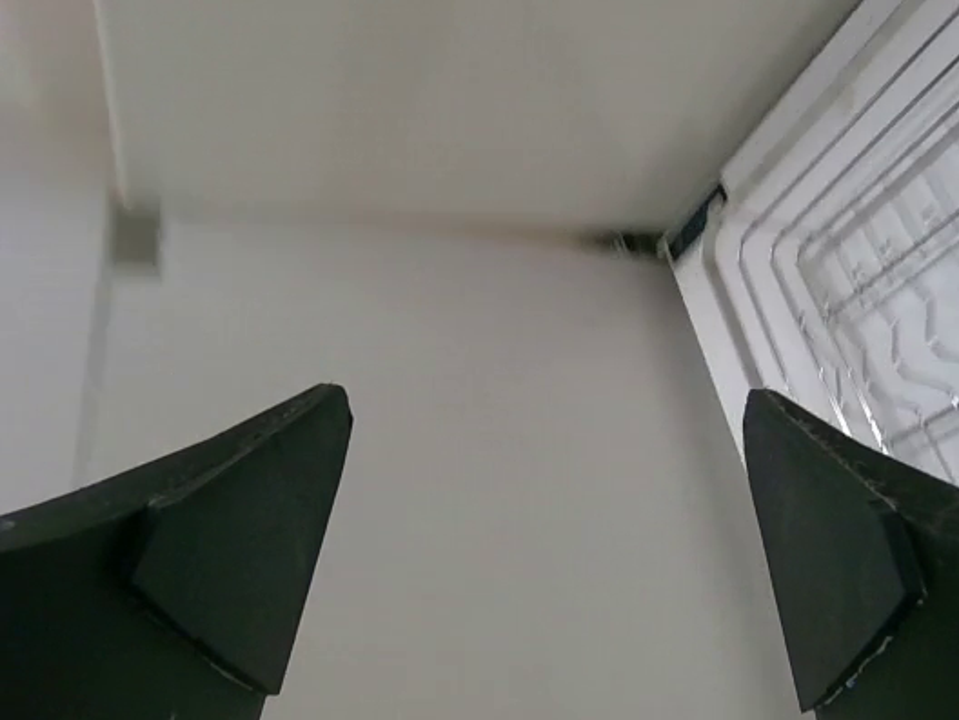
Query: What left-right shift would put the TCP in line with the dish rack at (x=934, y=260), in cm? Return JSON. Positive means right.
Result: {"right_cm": 26.2}
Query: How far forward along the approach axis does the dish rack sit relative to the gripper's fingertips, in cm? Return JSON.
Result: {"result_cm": 27.1}
